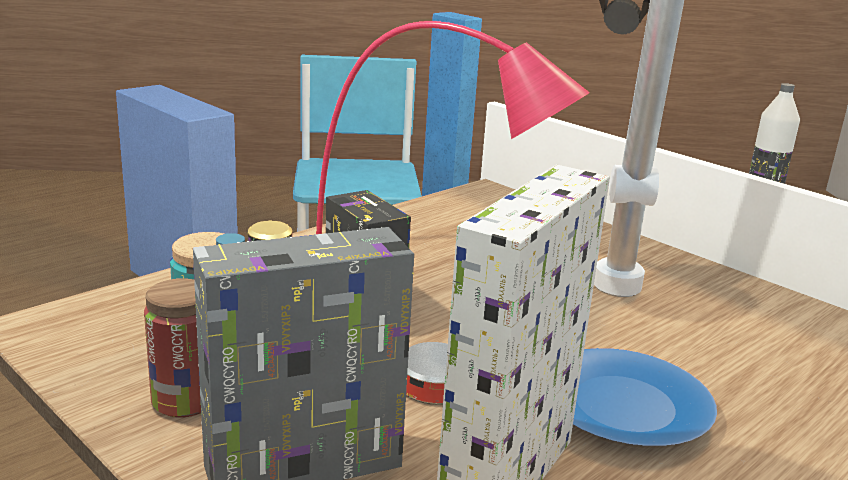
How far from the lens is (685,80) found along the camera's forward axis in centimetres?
442.8

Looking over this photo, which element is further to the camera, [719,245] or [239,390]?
[719,245]

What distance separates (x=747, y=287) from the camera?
1.275 m

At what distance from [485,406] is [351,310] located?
0.147m

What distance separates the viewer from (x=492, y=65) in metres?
4.307

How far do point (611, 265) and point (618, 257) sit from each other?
0.058ft

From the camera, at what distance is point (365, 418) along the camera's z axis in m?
0.800

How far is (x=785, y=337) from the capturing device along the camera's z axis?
113.7 cm

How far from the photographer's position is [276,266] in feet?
2.329

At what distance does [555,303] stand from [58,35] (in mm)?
3945

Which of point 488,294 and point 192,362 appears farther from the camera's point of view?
point 192,362

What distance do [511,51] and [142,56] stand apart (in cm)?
351.3

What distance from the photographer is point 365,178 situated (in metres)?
3.081

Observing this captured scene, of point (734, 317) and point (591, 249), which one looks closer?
point (591, 249)

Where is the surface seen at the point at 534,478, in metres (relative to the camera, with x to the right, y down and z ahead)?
(0.104, 0.225, 0.810)

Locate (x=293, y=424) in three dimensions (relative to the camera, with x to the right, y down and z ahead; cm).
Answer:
(-11.7, 16.6, 77.1)

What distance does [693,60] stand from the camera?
438.9 cm
